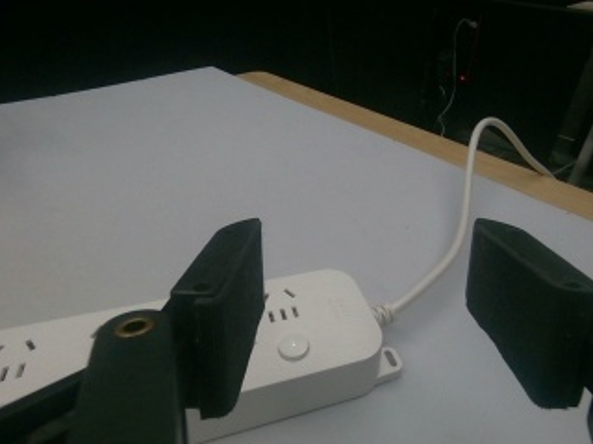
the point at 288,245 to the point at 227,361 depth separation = 0.241 m
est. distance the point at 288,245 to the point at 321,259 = 0.031 m
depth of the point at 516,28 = 1.758 m
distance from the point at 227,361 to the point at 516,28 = 2.165 m
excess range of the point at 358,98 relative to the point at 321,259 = 1.445 m
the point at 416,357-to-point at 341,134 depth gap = 0.267 m
